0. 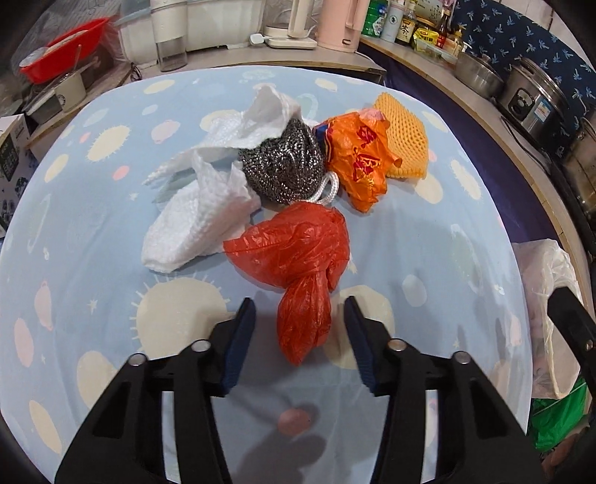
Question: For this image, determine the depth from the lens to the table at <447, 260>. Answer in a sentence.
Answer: It's roughly 6.6 inches from the lens.

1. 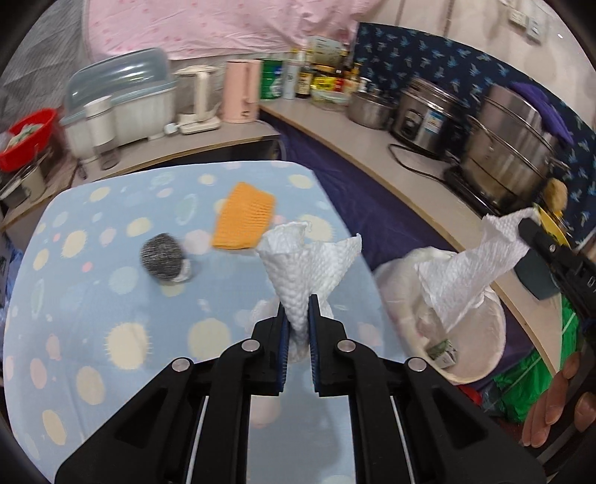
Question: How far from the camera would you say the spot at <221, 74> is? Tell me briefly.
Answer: 25.5 inches or so.

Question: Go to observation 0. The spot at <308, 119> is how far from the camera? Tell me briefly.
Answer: Somewhere near 8.5 inches.

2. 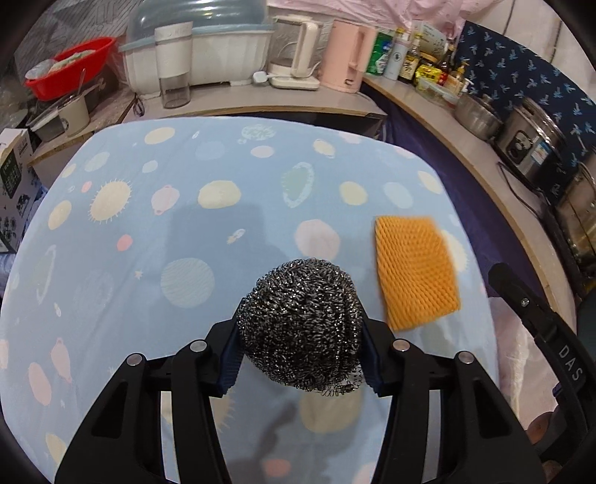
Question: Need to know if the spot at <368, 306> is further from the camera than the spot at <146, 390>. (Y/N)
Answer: Y.

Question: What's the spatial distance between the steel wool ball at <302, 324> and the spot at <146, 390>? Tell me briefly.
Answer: Somewhere around 2.4 inches.

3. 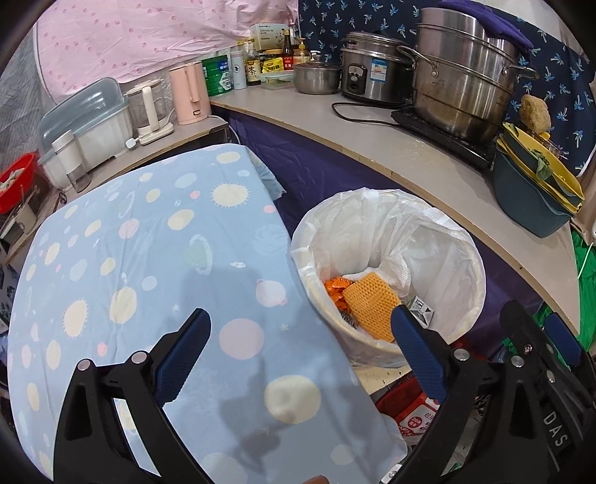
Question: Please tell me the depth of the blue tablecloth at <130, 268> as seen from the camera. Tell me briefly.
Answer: Approximately 10.5 inches.

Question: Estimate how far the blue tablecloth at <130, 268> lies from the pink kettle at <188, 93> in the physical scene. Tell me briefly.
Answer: Looks like 27.5 inches.

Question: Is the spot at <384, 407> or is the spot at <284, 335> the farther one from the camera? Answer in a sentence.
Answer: The spot at <384, 407> is more distant.

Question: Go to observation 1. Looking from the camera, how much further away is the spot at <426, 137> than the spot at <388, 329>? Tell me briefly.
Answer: About 13.9 inches.

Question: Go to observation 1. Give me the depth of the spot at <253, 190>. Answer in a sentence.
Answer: It's roughly 14.7 inches from the lens.

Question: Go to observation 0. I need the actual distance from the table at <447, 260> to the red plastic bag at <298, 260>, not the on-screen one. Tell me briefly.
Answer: Estimated: 5.5 inches.

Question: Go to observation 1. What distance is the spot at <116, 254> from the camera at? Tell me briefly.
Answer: Close to 10.6 inches.

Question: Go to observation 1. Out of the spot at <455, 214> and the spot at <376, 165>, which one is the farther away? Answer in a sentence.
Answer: The spot at <376, 165> lies farther out.

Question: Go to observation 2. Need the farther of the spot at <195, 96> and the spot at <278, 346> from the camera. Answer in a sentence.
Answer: The spot at <195, 96> is deeper.

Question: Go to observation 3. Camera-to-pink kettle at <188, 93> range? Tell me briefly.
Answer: 24.8 inches from the camera.

